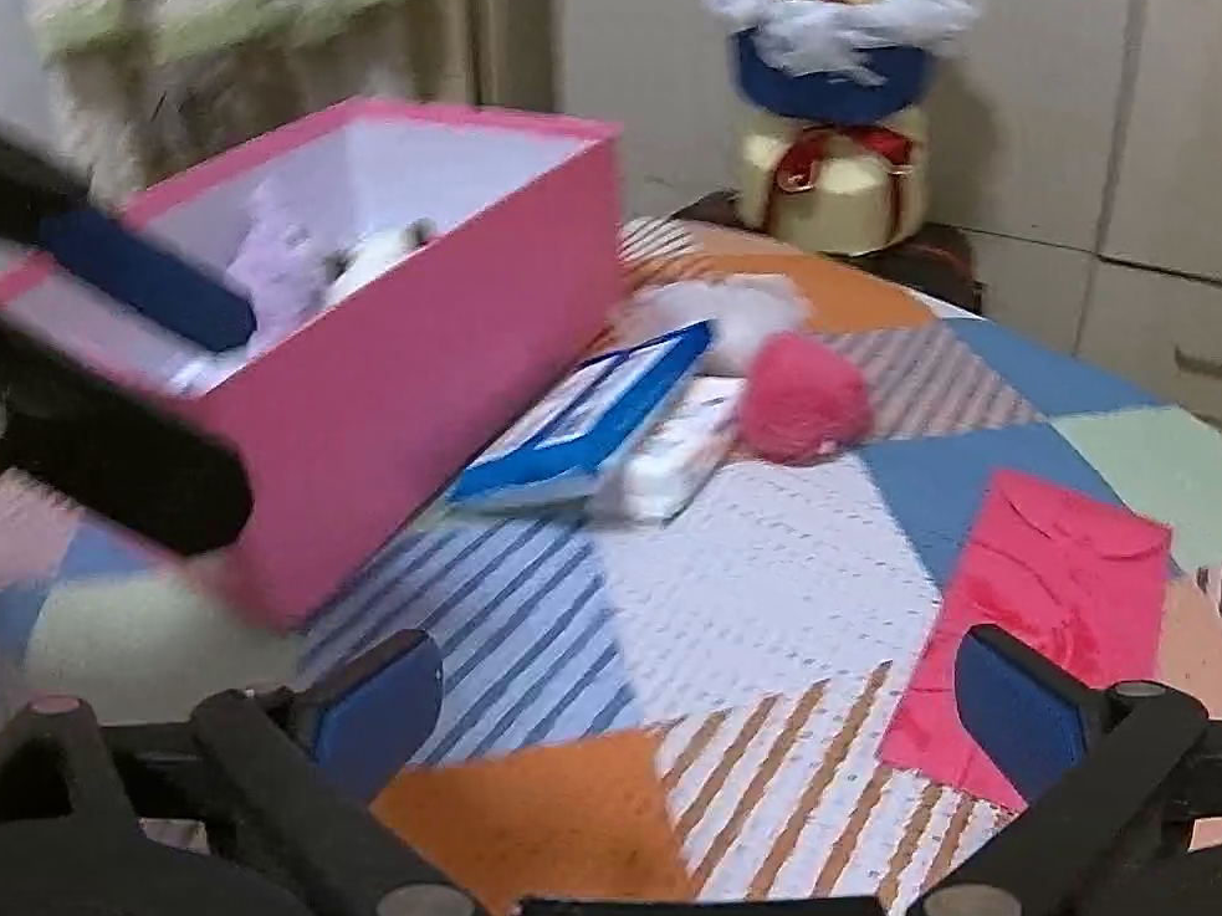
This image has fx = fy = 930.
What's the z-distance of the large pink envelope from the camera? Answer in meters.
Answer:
0.366 m
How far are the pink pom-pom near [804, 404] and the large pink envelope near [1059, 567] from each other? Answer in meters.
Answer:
0.131 m
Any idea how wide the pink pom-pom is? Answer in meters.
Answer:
0.059 m
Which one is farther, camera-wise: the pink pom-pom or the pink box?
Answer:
the pink pom-pom
